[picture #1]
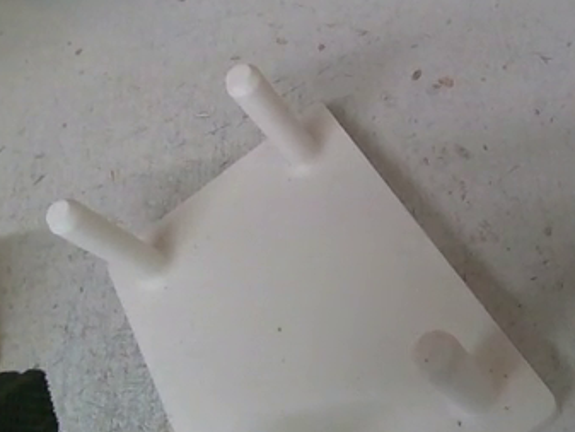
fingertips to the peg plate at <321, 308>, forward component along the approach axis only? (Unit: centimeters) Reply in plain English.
Ignoring sideways offset, the peg plate at <321, 308> is ahead of the fingertips along the tool axis by 12.8 cm.
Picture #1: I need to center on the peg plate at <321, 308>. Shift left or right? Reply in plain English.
To center on the peg plate at <321, 308>, the arm must translate left.
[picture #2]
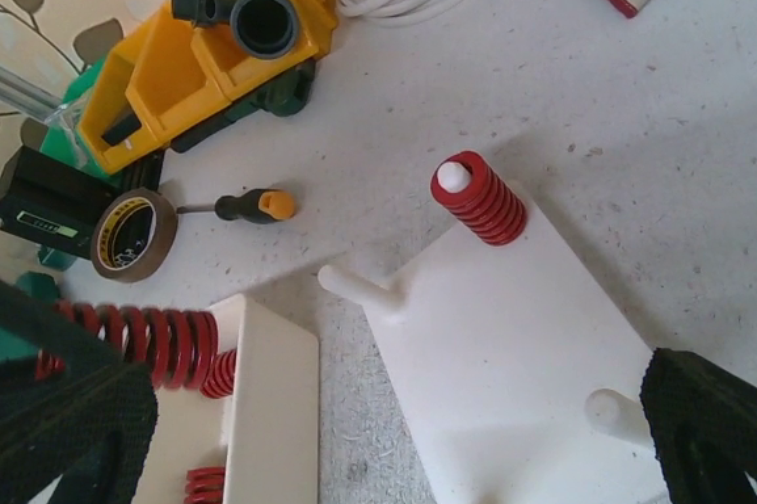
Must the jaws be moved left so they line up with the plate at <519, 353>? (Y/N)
N.
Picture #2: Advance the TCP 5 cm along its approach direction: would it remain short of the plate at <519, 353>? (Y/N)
Y.
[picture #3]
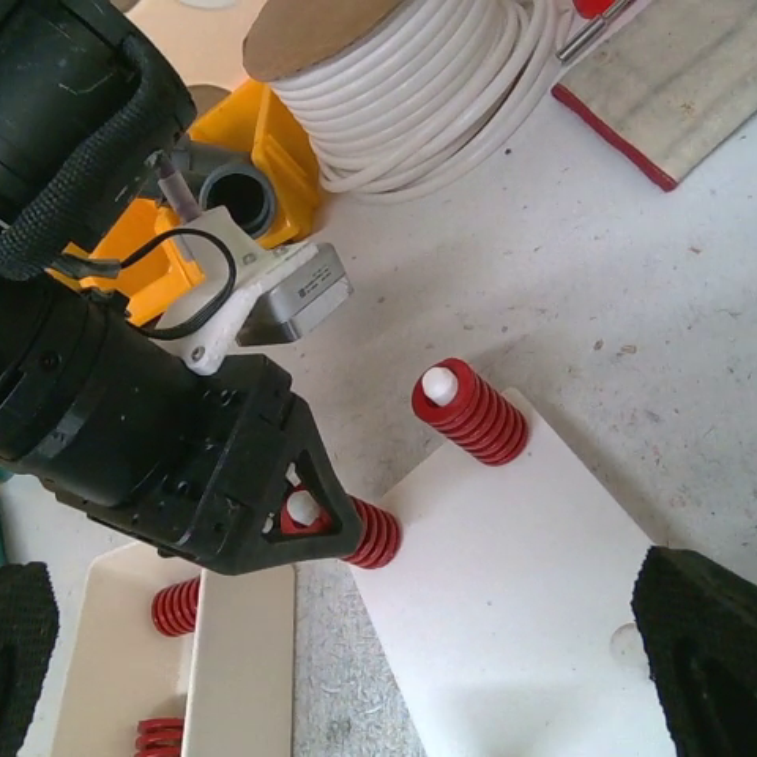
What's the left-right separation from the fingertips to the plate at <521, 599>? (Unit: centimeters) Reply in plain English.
Compared with the fingertips, the plate at <521, 599> sits off to the side by 7.5 cm right.
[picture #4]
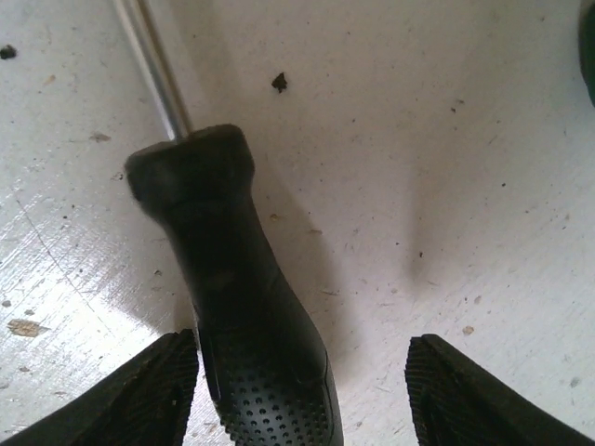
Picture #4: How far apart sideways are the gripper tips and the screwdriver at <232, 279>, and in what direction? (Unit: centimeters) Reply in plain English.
Relative to the jaws, the side-to-side position of the screwdriver at <232, 279> is 1.4 cm left.
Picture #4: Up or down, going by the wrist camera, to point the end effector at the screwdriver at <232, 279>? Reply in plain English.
In my own camera frame, to point at the screwdriver at <232, 279> I have to go up.
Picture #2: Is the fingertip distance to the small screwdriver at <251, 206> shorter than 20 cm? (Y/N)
N.
